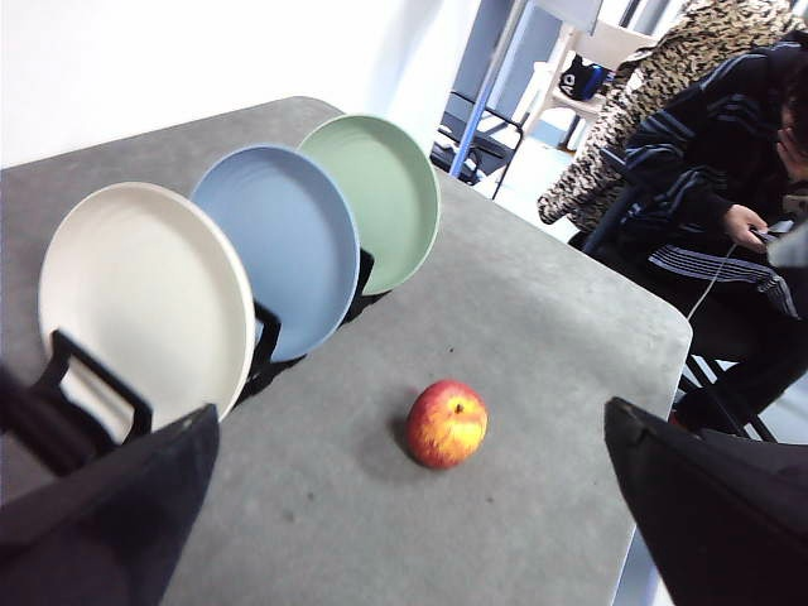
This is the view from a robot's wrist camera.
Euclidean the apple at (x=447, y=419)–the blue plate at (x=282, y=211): 25.1 centimeters.
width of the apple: 8.2 centimeters.
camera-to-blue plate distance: 55.1 centimeters.
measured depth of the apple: 50.8 centimeters.
